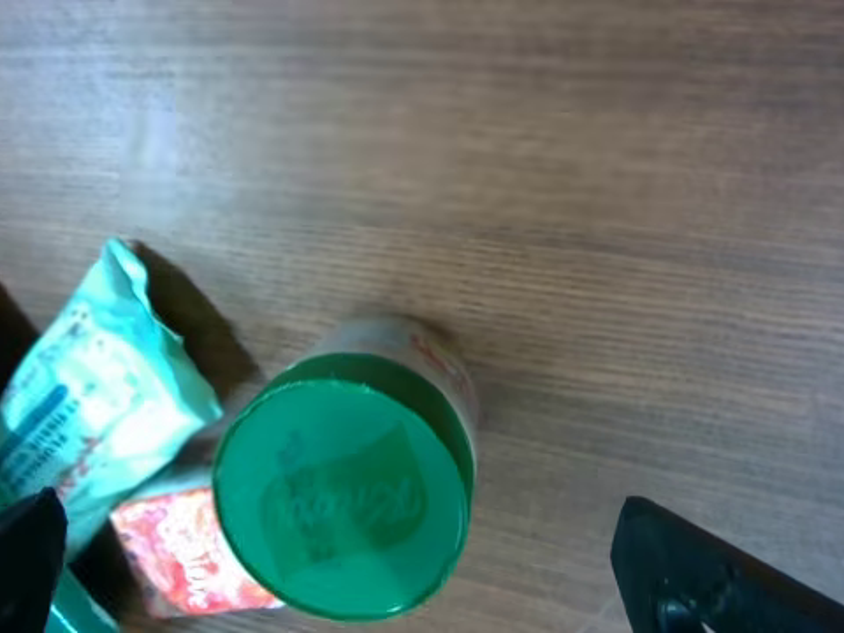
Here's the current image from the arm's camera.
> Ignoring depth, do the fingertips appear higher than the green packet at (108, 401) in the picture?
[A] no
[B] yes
A
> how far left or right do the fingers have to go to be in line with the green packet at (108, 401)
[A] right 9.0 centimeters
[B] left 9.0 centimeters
B
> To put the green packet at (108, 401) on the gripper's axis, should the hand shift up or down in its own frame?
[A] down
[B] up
A
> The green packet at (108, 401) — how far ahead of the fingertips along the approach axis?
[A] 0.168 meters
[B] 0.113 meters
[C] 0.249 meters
B
